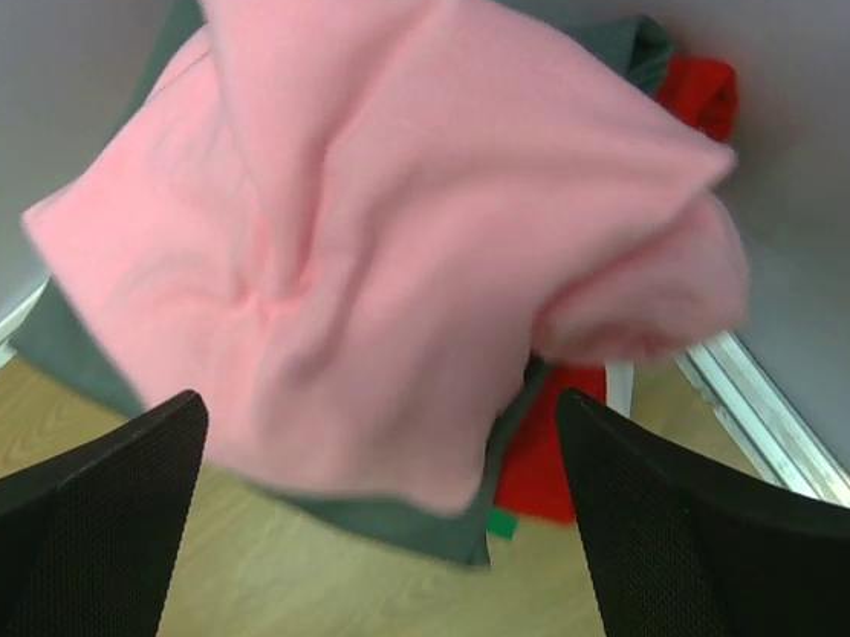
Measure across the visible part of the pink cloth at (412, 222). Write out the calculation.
True size ≈ 16.3 cm
Edges: (244, 476), (544, 26)
Size in the image = √((544 − 244)² + (476 − 26)²) = 541 px
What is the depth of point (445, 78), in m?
0.159
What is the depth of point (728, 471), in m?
0.092
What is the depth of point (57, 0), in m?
0.266
